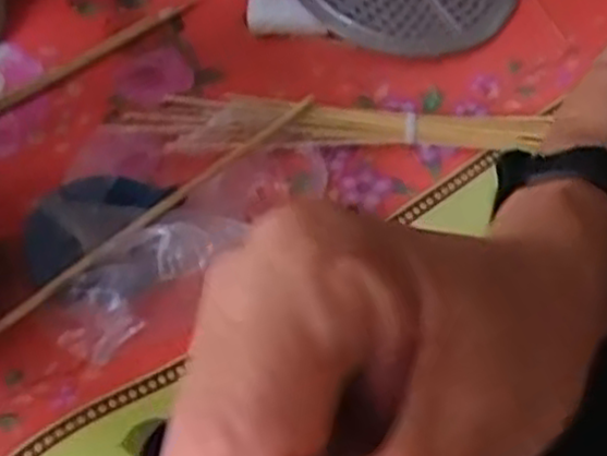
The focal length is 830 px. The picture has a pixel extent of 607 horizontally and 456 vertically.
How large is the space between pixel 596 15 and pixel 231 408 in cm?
119.6

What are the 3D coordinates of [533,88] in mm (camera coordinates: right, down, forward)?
(304, -184, 1079)

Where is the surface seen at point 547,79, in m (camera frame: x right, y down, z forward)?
(0.326, -0.199, 1.090)

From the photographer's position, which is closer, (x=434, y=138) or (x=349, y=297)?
(x=349, y=297)

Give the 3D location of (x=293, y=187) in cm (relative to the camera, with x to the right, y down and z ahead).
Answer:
(-1.1, -4.8, 98.3)

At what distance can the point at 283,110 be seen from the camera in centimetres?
104.2

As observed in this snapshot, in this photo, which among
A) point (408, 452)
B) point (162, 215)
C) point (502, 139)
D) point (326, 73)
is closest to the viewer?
point (408, 452)

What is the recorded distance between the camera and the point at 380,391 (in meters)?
0.156

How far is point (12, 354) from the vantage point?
0.823 meters

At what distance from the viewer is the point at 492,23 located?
1.188m

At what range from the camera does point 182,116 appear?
3.375 feet

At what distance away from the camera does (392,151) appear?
3.427 ft

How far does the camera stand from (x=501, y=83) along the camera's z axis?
108.5 cm

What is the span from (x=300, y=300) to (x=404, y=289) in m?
0.022

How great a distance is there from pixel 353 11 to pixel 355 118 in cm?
20.8

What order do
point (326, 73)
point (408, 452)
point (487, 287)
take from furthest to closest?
point (326, 73) > point (487, 287) > point (408, 452)

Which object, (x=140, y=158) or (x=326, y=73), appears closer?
(x=140, y=158)

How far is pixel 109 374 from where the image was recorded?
32.28 inches

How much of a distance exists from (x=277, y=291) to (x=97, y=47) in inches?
45.07

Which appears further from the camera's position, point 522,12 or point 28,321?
point 522,12

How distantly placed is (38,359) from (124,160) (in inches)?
11.89

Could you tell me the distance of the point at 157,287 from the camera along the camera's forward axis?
0.843 meters

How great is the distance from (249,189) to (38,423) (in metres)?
0.336
